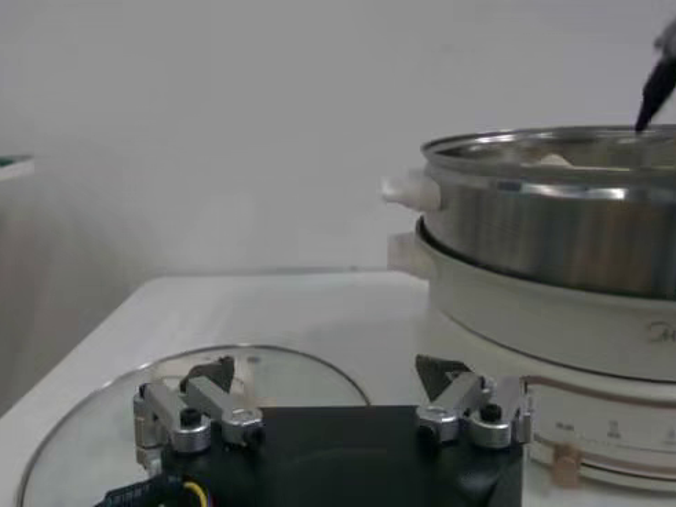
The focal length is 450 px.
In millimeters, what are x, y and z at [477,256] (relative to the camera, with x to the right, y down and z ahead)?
(98, 2, 328)

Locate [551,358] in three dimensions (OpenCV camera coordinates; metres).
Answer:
(0.140, 0.070, 0.308)

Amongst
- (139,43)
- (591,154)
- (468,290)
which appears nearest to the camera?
(468,290)

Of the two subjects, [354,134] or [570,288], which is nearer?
[570,288]

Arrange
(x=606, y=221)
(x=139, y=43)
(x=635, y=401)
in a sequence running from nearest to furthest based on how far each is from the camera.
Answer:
(x=606, y=221), (x=635, y=401), (x=139, y=43)

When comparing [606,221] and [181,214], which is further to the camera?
[181,214]

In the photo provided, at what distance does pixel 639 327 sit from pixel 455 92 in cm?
46.1

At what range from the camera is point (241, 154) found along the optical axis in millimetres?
679

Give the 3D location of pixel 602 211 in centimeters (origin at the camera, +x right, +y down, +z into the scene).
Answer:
(14.6, -2.3, 26.2)

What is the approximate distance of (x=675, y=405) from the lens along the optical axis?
285 millimetres

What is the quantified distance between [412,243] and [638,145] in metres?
0.252

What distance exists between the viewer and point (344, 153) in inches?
26.73

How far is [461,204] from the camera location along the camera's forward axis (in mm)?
330

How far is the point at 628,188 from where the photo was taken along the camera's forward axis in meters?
0.255

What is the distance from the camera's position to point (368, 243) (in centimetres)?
72.5

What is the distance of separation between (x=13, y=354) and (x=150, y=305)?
0.393m

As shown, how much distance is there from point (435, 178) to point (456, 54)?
1.175ft

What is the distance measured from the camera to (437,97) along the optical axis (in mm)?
652

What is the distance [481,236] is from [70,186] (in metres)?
0.653

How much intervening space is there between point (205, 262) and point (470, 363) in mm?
502

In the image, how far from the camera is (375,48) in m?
0.630

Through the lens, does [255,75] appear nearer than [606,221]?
No

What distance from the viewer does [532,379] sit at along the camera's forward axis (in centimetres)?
31.7
